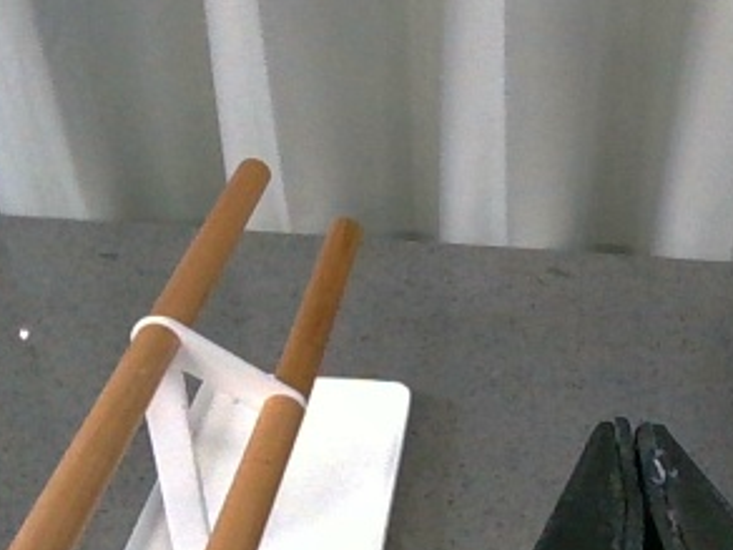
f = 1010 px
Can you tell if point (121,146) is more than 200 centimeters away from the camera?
nope

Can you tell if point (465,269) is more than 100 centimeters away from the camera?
nope

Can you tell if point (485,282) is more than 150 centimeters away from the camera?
nope

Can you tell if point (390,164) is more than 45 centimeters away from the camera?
yep

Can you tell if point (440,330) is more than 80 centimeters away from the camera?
nope

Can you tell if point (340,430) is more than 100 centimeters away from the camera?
nope

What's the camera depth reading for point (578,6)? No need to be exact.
57 centimeters

